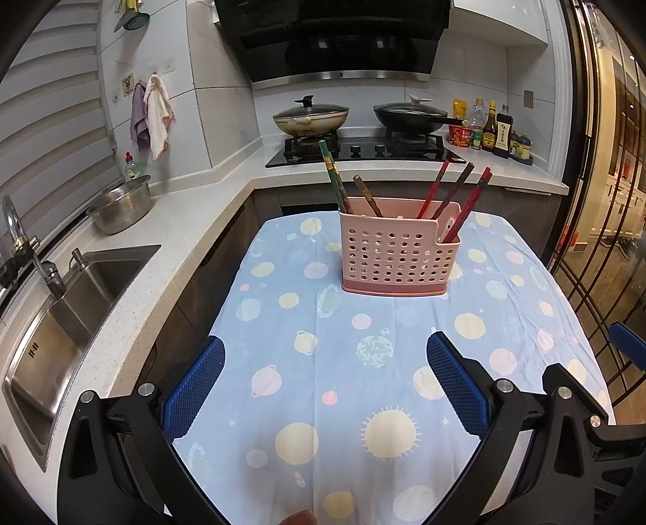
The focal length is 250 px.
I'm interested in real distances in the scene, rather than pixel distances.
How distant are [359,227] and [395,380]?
21.1 centimetres

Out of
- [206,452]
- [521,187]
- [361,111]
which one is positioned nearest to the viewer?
[206,452]

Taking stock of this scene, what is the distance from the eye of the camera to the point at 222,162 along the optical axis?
825 millimetres

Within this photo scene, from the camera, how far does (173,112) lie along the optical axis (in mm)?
619

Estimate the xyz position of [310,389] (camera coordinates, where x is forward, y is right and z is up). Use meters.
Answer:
(0.286, -0.017, -0.161)

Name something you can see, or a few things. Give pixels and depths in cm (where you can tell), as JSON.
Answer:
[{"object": "light blue planet-print cloth", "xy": [323, 383], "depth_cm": 29.1}, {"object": "metal colander bowl", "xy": [121, 206], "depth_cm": 57.2}, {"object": "steel sink", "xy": [60, 323]}, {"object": "pink perforated utensil holder", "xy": [397, 253], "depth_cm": 34.9}]

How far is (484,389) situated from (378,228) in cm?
28.1

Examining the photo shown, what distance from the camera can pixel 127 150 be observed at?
0.670 m

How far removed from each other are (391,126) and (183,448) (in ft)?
3.760

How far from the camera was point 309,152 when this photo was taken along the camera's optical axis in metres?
0.924

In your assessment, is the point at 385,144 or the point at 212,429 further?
the point at 385,144

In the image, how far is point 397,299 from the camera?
394 millimetres

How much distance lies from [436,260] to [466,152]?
909 mm

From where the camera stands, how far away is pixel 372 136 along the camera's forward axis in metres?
1.156

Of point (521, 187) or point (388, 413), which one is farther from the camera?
point (521, 187)

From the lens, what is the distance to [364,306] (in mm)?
389

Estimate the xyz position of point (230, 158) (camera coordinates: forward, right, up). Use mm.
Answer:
(877, -369, 412)

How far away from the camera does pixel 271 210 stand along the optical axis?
85.9 centimetres
